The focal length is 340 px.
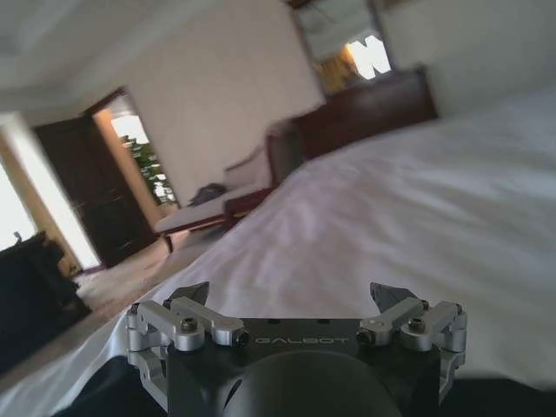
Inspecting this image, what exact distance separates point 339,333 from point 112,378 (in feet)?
1.072

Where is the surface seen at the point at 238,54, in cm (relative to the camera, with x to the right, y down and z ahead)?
(-37.4, -164.4, 353.4)

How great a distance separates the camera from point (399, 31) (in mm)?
2900

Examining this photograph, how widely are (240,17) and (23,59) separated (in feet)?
7.477

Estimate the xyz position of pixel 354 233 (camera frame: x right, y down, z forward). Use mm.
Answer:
(135, 37, 571)

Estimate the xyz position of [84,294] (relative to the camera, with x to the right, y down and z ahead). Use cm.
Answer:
(-209.3, 91.2, 372.5)

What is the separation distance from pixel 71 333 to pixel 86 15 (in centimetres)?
287.3

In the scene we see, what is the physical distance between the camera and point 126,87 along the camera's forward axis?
4259mm

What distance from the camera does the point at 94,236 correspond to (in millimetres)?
4454

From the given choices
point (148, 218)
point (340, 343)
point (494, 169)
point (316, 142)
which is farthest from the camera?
point (148, 218)

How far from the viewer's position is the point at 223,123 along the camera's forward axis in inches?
153.42

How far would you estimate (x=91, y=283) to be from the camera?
13.333 ft

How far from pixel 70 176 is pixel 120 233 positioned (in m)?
0.972

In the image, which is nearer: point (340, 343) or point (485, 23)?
point (340, 343)

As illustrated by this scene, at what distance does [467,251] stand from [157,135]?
443.0cm

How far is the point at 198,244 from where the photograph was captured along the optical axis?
3.816 m

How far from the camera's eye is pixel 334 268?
485 millimetres

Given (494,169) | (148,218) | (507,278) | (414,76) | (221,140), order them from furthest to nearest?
(148,218), (221,140), (414,76), (494,169), (507,278)

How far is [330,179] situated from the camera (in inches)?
39.56

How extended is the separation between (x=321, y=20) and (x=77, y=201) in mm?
3631

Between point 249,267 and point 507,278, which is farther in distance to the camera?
point 249,267

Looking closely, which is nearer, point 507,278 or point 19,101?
point 507,278

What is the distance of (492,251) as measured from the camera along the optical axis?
0.372 m
